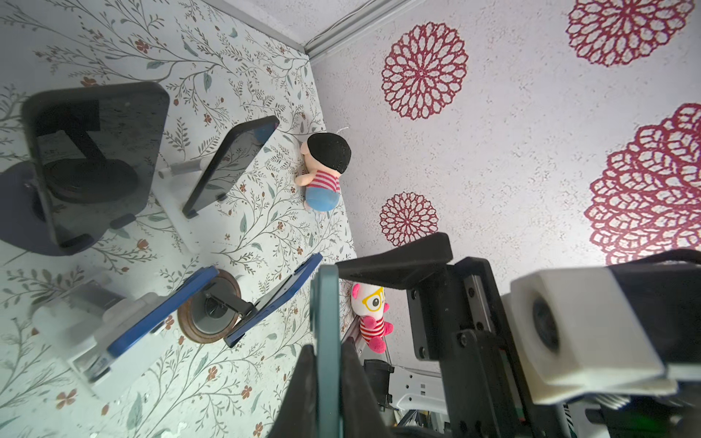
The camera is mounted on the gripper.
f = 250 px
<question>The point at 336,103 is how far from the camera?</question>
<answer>Estimated at 75.4 cm.</answer>
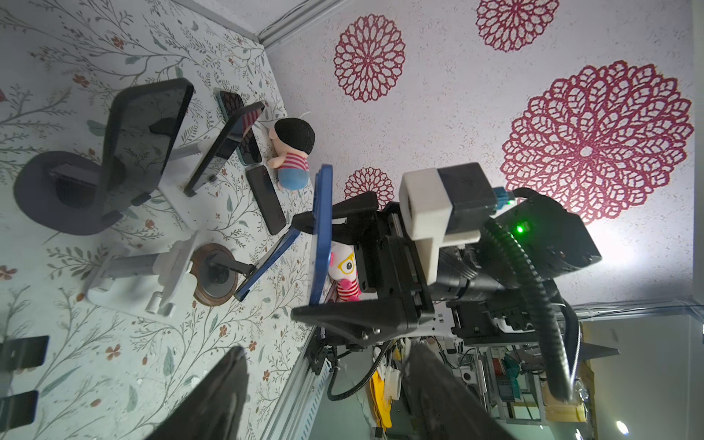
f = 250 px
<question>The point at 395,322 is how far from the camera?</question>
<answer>Estimated at 17.0 cm.</answer>
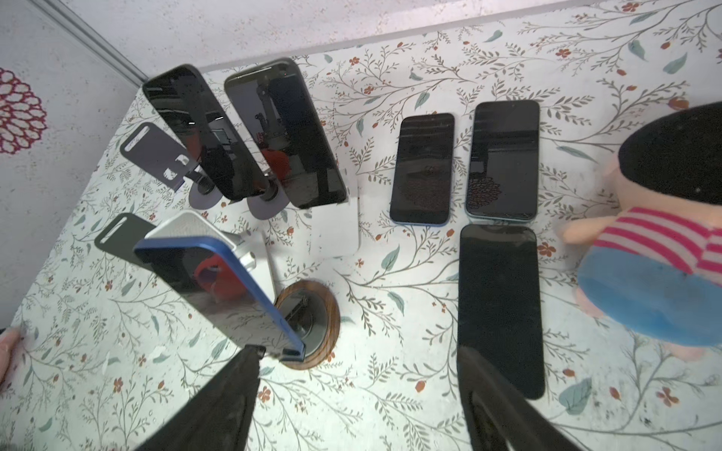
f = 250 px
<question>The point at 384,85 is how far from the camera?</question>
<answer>Estimated at 40.0 cm.</answer>
